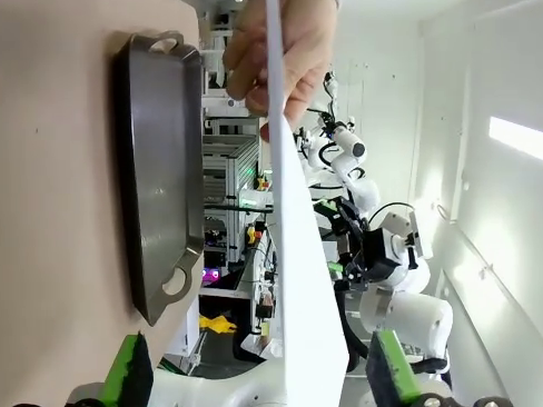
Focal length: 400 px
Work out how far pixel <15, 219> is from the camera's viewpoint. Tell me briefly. The camera is separated from pixel <15, 219> by 28.1 cm.
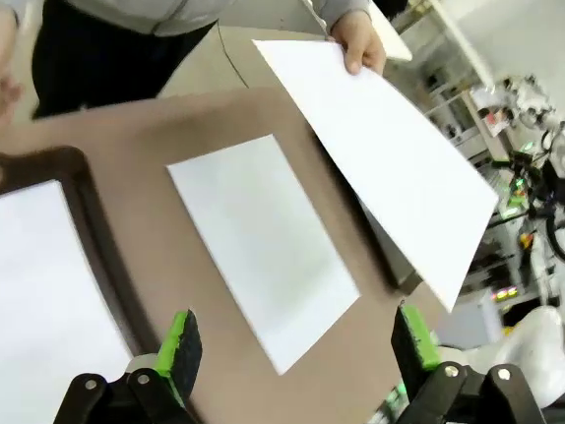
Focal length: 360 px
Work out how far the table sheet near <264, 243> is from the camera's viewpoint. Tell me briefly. The camera is separated from the table sheet near <264, 243> by 50.2 cm.
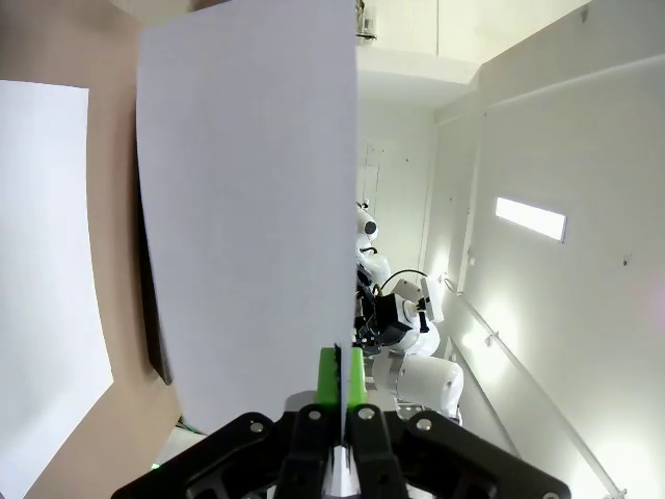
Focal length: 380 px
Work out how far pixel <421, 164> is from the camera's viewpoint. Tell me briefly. The camera is separated from pixel <421, 164> by 509.0 cm.
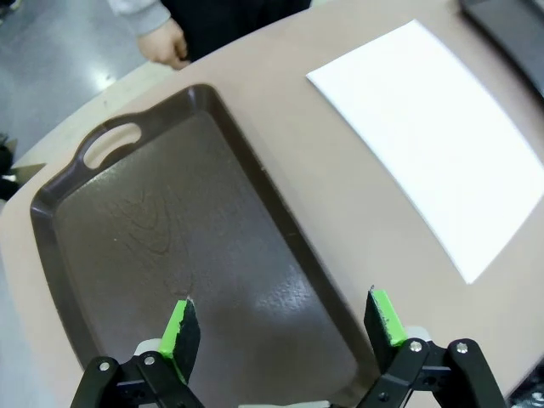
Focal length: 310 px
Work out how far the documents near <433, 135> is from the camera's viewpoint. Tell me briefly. The camera is separated from the documents near <433, 135> by 32.7 cm.
